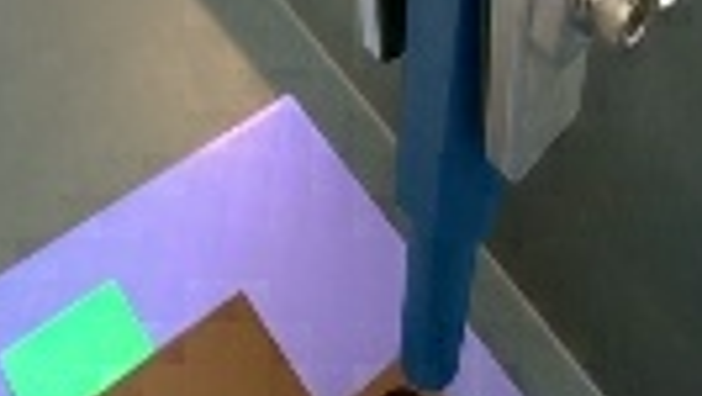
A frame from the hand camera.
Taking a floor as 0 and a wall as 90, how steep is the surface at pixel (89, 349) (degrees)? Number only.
1
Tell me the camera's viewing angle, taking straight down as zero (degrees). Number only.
42
